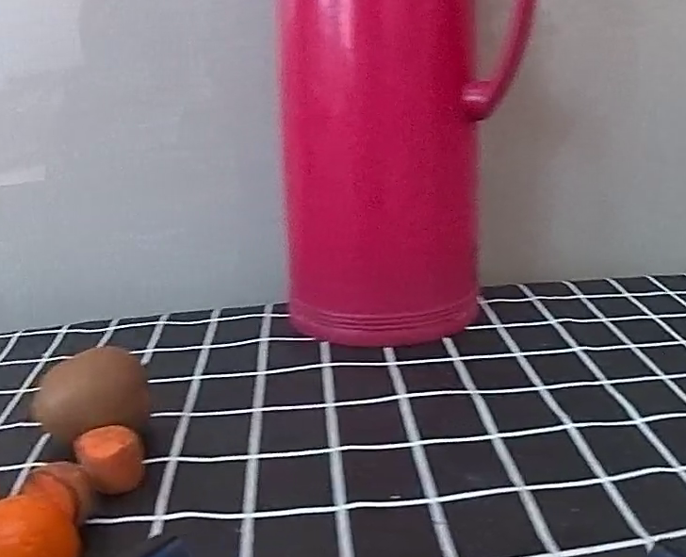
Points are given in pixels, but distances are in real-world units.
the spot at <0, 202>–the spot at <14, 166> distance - 3.1 cm
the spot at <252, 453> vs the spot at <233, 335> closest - the spot at <252, 453>
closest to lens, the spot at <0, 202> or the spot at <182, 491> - the spot at <182, 491>
